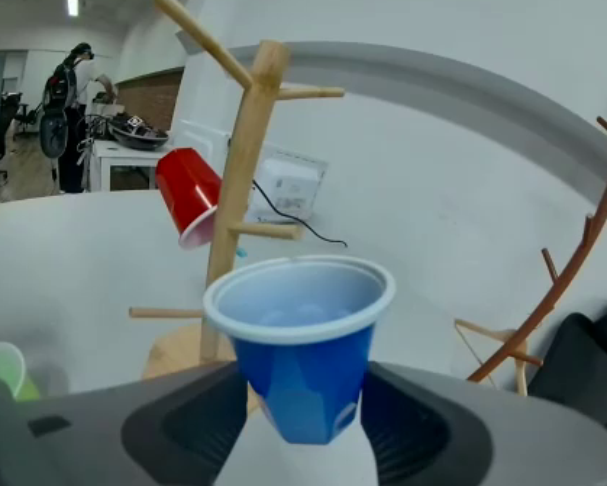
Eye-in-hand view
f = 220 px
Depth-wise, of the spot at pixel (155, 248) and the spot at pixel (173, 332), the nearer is the spot at pixel (173, 332).
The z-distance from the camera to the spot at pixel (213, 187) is 17cm.
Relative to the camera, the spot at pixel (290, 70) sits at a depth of 101cm.
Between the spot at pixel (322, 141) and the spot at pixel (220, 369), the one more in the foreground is the spot at pixel (220, 369).
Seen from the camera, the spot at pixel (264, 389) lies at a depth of 8cm.
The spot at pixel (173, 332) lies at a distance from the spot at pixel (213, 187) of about 23cm.
